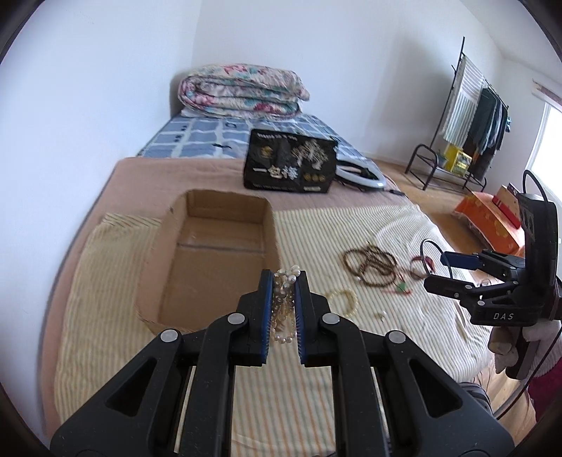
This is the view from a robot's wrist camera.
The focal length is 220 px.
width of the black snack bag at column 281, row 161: 147 mm
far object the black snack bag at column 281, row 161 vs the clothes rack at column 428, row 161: the clothes rack
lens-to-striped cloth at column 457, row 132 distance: 1506 mm
